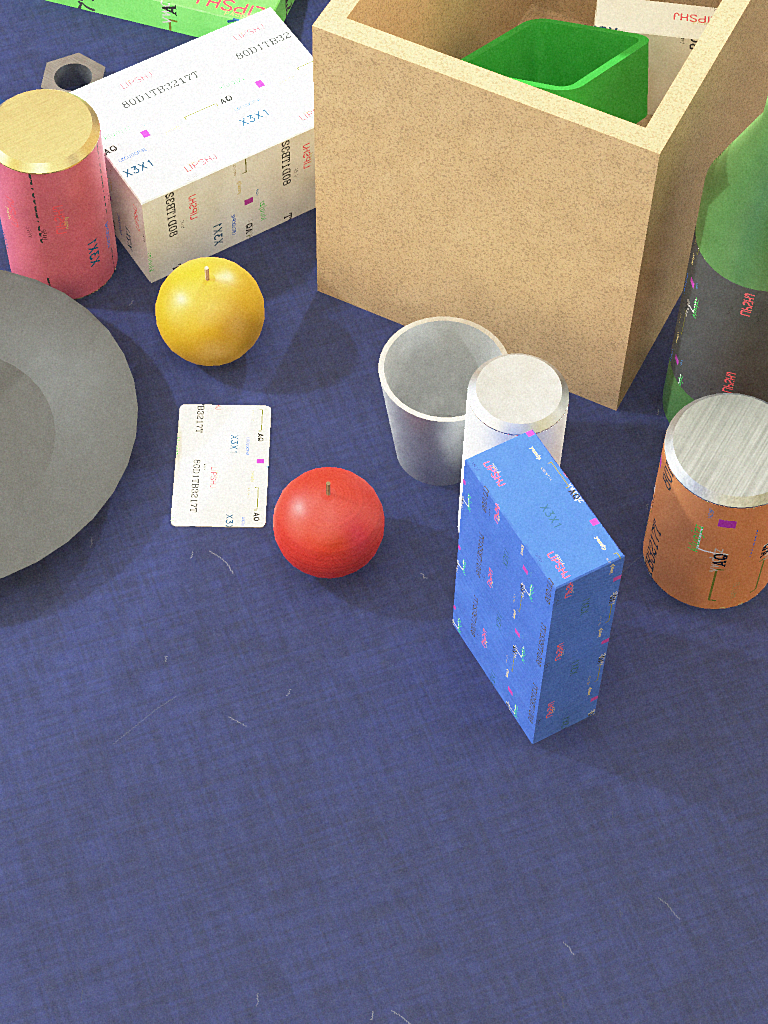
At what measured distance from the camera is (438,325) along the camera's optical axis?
4.059 feet

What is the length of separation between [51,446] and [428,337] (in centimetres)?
22.9

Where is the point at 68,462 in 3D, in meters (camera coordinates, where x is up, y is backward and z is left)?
(0.029, -1.262, 0.182)

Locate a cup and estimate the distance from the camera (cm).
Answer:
(432,387), 127.3 cm

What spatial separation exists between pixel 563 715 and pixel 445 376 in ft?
0.727

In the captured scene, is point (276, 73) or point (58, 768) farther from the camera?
point (276, 73)

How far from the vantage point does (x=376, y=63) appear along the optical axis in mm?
1162

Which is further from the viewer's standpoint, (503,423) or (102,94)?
(102,94)

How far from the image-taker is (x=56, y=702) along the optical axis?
118.4cm

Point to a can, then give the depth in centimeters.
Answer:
(55, 192), 125.3 centimeters

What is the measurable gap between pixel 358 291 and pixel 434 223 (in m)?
0.100

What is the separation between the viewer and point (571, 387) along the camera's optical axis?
130.1 centimetres

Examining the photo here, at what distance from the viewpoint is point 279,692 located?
3.901ft

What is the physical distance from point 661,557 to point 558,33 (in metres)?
0.368

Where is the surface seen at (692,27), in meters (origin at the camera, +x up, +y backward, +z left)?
(0.304, -1.372, -0.193)

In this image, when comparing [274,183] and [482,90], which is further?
[274,183]

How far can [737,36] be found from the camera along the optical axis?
1.185 m

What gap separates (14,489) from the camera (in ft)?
4.120

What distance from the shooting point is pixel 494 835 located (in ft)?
3.751
